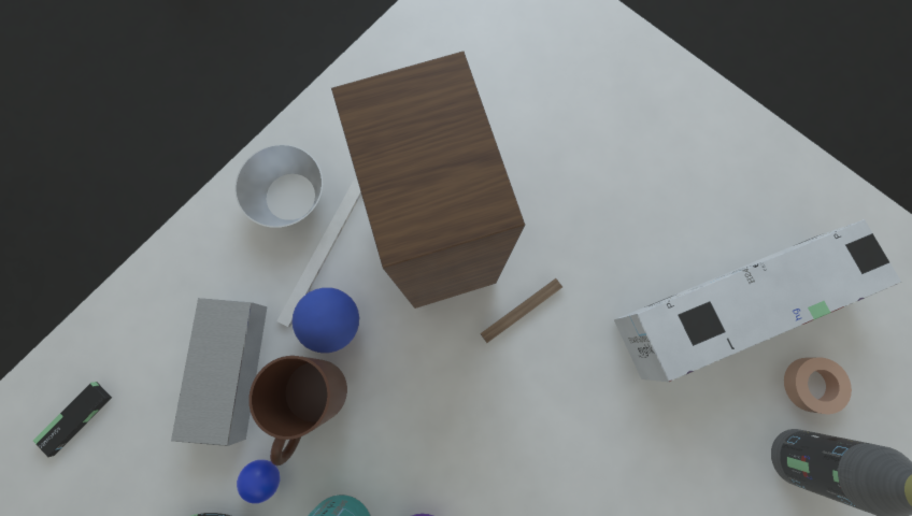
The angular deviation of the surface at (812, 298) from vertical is 90°.
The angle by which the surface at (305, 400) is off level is 0°.
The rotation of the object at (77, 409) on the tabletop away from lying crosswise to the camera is 49°.
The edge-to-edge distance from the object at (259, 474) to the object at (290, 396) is 2 centimeters.
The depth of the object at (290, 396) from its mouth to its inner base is 8 centimeters.
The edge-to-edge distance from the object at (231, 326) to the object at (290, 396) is 3 centimeters.
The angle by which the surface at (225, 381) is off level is 0°.
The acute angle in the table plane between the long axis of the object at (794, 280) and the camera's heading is 69°.
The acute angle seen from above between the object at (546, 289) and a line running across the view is 36°.
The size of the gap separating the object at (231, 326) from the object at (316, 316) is 4 centimeters.
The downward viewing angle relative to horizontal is 78°.
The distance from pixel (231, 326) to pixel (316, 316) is 9 centimeters.
